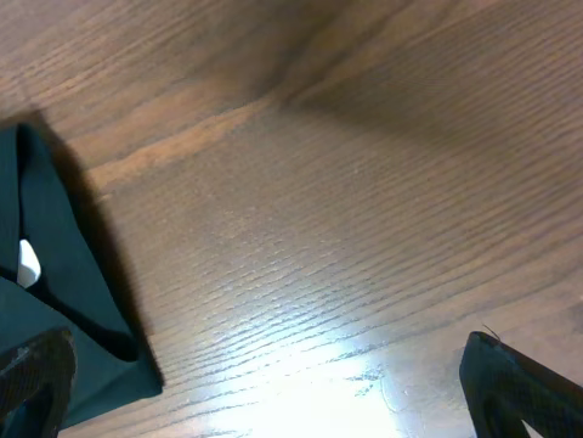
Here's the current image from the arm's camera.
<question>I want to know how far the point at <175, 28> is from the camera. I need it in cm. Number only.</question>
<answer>25.5</answer>
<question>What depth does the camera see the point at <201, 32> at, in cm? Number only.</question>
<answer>25.4</answer>
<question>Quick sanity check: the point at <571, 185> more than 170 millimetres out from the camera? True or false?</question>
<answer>true</answer>
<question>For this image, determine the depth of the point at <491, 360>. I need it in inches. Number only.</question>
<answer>3.4</answer>
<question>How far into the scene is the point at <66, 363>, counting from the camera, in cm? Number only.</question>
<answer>9.0</answer>
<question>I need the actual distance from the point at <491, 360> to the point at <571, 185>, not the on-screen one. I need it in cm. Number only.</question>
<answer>19.7</answer>
